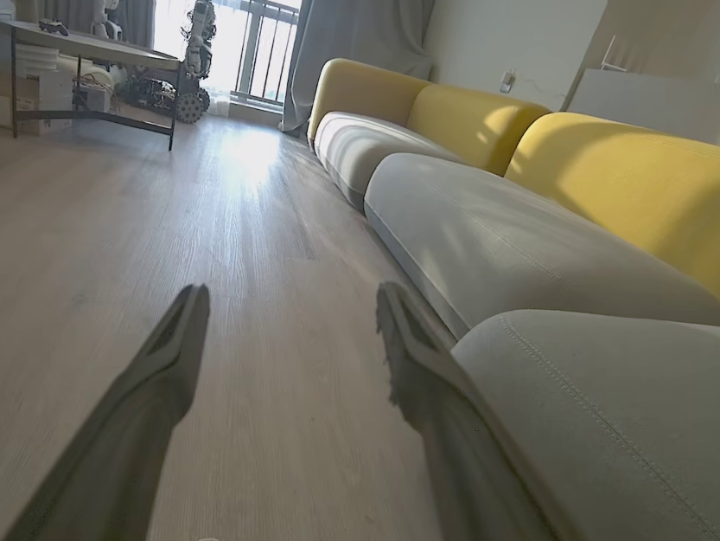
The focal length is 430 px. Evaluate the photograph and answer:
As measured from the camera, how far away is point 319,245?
1.530 meters

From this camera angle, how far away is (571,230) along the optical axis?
3.823ft

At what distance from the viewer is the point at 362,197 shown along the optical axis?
1915mm

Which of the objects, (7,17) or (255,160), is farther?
(255,160)

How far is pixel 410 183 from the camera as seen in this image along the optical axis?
148.3cm

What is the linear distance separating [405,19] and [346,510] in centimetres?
361.4

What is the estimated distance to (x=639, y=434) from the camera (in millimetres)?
466

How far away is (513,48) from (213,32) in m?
1.973

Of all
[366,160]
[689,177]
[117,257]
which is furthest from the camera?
[366,160]

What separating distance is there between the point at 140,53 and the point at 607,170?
6.534ft

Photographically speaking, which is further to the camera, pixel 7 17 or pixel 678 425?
pixel 7 17

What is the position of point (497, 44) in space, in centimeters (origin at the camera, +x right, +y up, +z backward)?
(83.3, 137.9, -261.9)

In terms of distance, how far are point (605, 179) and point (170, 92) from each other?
8.853ft

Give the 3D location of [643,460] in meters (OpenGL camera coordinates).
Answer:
(0.271, -0.183, -0.446)

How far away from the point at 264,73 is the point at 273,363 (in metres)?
3.269

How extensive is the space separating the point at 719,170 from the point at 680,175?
87mm

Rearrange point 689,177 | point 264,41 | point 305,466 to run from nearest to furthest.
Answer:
point 305,466 → point 689,177 → point 264,41

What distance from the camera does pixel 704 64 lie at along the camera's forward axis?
1813mm

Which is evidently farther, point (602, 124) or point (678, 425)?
point (602, 124)

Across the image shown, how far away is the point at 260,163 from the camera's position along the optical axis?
232.1cm

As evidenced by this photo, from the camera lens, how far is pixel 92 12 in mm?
2544

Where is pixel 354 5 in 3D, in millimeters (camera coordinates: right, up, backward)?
(-38, 2086, -3233)

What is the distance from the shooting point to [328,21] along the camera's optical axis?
3219 millimetres
